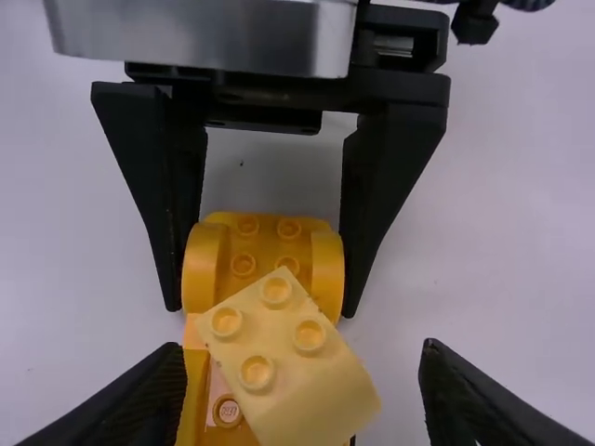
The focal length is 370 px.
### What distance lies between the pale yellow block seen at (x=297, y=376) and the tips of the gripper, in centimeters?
0.4

